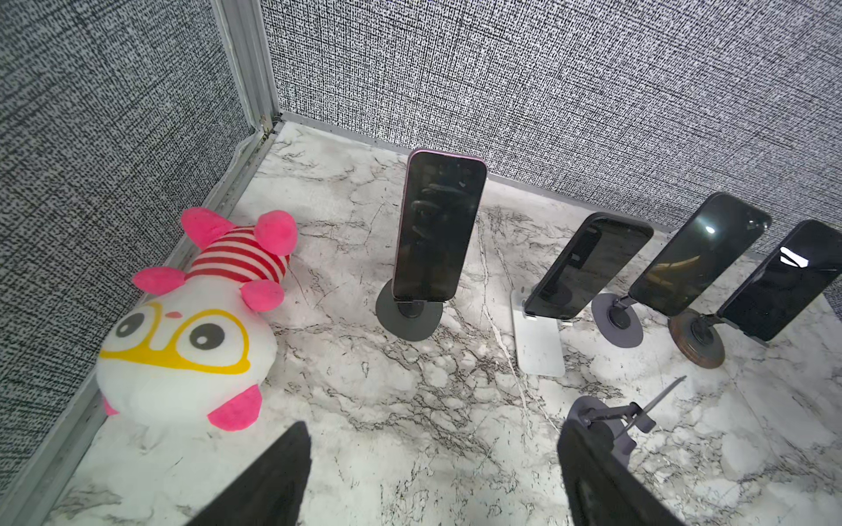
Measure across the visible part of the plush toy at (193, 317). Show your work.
True size ≈ 18.0 cm
Opposite edges: (174, 422), (213, 212)
Apparent size = √((213 - 174)² + (422 - 212)²) = 214 px
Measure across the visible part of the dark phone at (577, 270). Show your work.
True size ≈ 14.4 cm
Opposite edges: (536, 315), (627, 219)
Apparent size = √((627 - 536)² + (315 - 219)²) = 132 px
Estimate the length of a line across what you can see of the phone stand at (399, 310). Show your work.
True size ≈ 8.2 cm
Opposite edges: (376, 300), (436, 327)
Apparent size = √((436 - 376)² + (327 - 300)²) = 66 px
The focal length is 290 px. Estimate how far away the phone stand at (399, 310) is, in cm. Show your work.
Depth = focal length · true size / apparent size = 290 · 8.2 / 66 = 36.0 cm
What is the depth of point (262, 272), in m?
0.290
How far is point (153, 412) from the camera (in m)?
0.217
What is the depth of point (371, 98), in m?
0.493
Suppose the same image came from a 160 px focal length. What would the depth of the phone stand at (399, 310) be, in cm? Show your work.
Depth = focal length · true size / apparent size = 160 · 8.2 / 66 = 19.9 cm
